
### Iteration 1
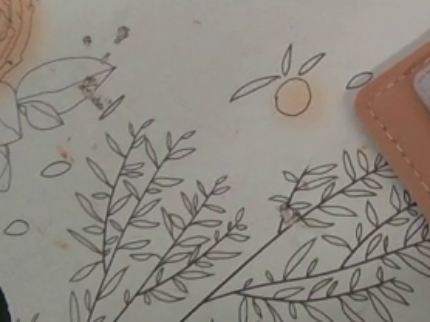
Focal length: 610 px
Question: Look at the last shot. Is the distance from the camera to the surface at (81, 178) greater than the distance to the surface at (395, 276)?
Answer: Yes


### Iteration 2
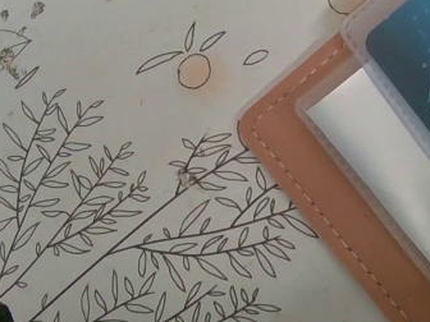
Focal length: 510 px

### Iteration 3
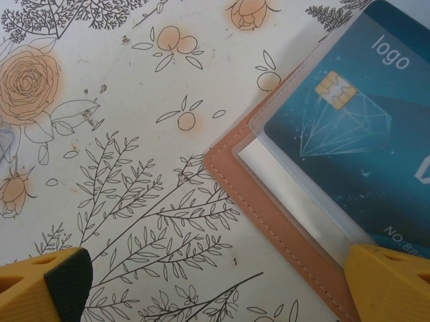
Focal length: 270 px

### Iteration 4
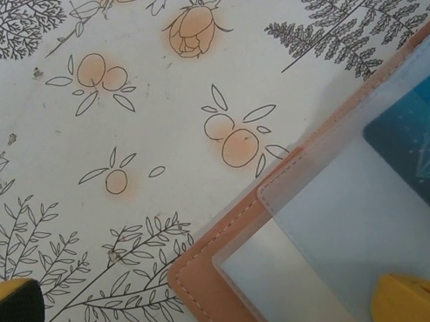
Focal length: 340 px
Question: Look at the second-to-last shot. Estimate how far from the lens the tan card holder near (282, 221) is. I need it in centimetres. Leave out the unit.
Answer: 10.3

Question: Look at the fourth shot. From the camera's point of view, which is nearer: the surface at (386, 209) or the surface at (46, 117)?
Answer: surface at (386, 209)

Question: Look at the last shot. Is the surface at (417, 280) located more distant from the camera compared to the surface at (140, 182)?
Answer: No

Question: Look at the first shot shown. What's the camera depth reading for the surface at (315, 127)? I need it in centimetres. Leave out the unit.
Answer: 12.8

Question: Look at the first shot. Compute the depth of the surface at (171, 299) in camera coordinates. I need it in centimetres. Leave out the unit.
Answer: 13.3

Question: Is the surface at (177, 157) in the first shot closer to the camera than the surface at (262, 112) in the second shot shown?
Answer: No

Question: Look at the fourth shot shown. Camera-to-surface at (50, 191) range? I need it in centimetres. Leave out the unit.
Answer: 11.9

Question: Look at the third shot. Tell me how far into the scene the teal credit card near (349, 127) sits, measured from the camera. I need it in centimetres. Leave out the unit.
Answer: 8.8

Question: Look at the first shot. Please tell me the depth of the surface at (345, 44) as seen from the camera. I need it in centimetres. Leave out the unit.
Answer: 12.8

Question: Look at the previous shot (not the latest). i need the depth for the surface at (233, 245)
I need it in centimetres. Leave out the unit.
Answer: 10.6

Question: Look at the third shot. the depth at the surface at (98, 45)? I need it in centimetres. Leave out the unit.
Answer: 13.0

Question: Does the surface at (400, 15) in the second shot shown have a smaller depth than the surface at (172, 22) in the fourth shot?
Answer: Yes

